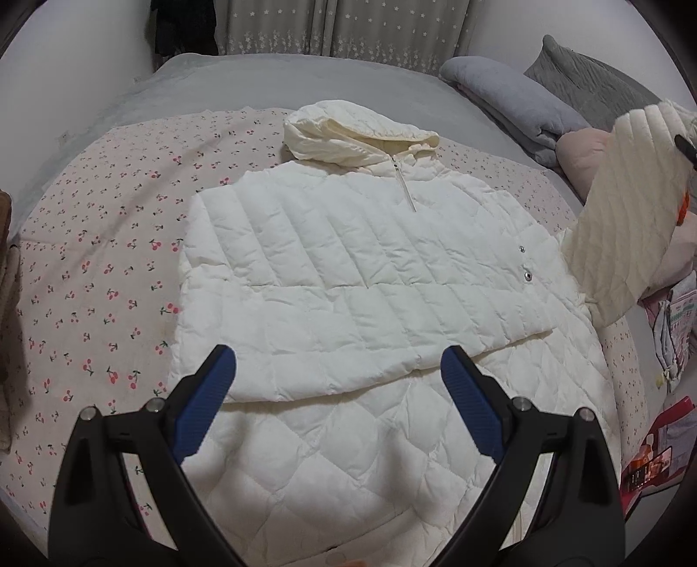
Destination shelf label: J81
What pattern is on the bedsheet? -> Small red cherries
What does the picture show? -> A two-fingered gripper is over a bed where a white quilted jacket is laid out, with pillows and a curtain in the background.
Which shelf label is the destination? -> J81
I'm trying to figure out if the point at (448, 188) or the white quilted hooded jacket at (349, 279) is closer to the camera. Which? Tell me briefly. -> The closer one is the white quilted hooded jacket at (349, 279).
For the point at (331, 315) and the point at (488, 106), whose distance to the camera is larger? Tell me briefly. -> The farther one is the point at (488, 106).
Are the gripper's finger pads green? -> No, the gripper's finger pads are blue.
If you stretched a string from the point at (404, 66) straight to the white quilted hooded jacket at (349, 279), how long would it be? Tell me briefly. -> It comes to 91.0 inches.
